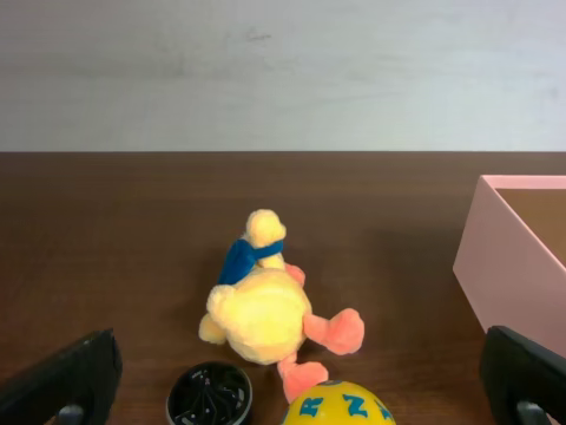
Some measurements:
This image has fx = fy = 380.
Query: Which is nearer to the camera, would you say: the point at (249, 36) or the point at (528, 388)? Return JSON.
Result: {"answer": "point at (528, 388)"}
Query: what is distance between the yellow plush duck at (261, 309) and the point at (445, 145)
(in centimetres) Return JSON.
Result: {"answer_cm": 48.6}
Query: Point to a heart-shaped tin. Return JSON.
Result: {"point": null}
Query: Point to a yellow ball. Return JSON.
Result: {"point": [337, 405]}
